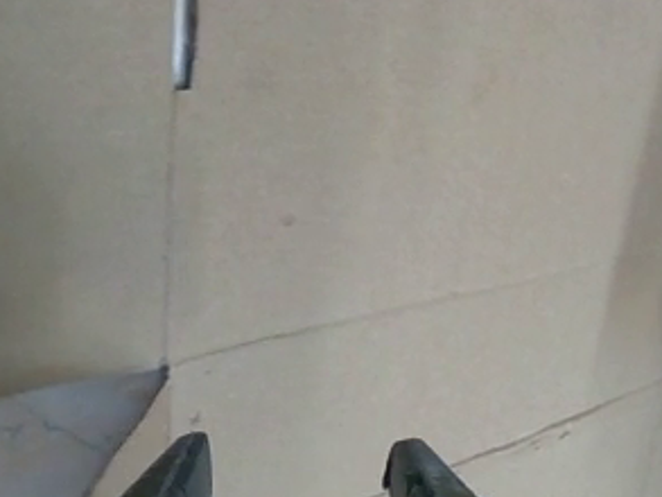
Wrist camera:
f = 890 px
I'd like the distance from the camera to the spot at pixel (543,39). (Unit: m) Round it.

approx. 0.26 meters

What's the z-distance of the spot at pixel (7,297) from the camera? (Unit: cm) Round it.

approx. 17 centimeters

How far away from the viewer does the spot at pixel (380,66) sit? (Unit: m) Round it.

approx. 0.22 meters

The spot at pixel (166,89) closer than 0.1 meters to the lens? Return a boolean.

false

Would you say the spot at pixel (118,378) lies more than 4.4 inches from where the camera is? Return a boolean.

true

